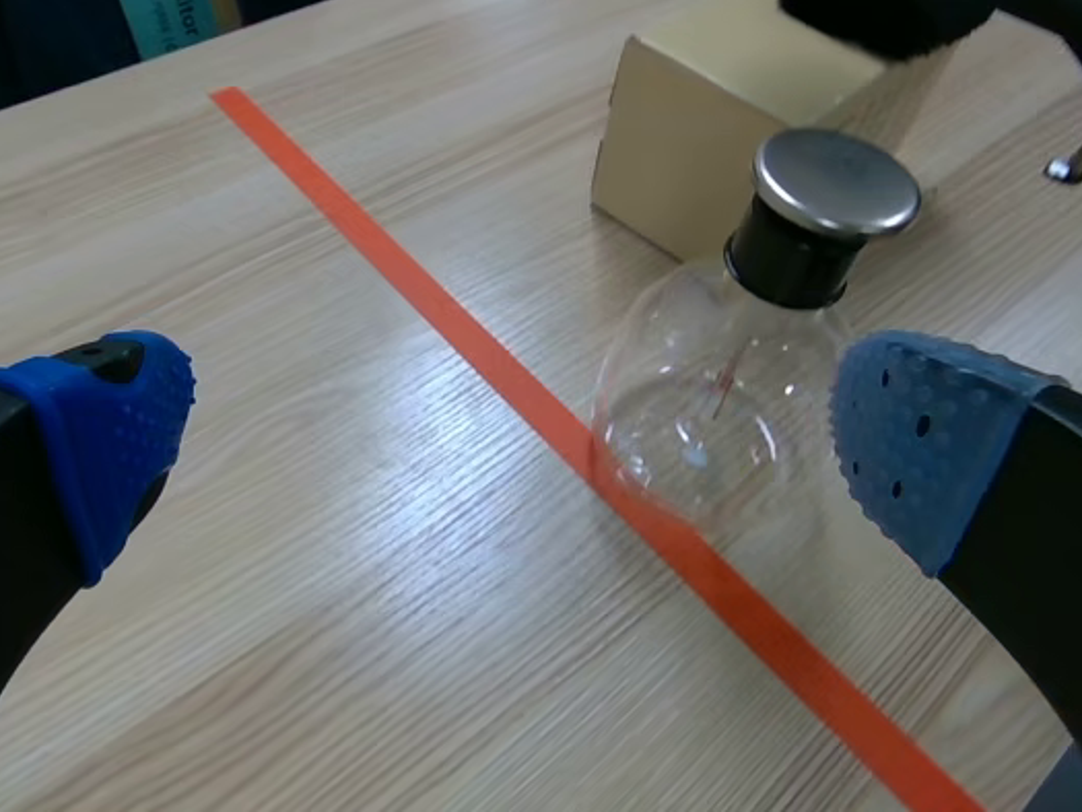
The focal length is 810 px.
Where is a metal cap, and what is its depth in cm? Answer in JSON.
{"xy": [835, 184], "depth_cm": 23.5}
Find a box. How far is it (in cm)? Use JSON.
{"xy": [728, 71], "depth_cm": 35.8}
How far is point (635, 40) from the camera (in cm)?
37.6
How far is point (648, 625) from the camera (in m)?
0.30
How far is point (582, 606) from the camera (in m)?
0.31
